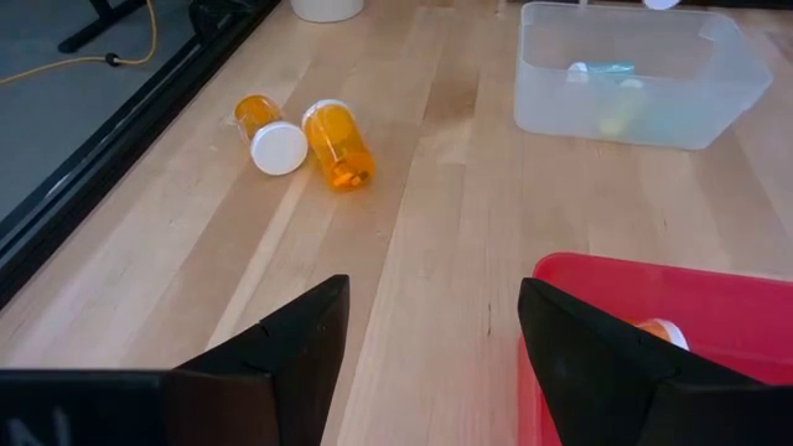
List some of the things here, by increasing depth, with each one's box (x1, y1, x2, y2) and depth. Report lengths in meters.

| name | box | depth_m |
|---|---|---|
| red plastic bin | [519, 253, 793, 446] | 0.217 |
| orange pill bottle | [302, 100, 375, 191] | 0.318 |
| orange pill bottle | [234, 95, 307, 175] | 0.320 |
| clear plastic container | [514, 2, 772, 150] | 0.397 |

